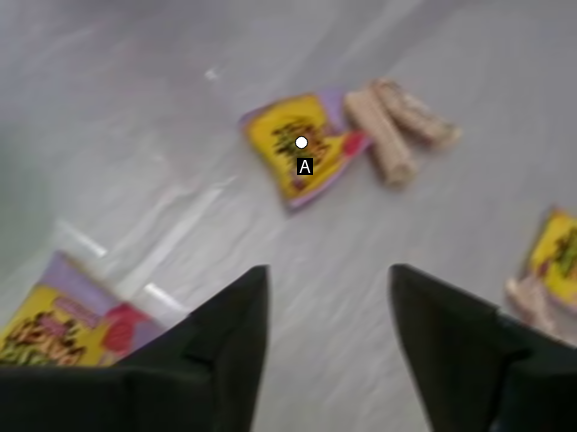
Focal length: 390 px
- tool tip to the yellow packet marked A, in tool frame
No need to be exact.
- Left: 0.00 metres; up: 0.01 metres; forward: 0.17 metres
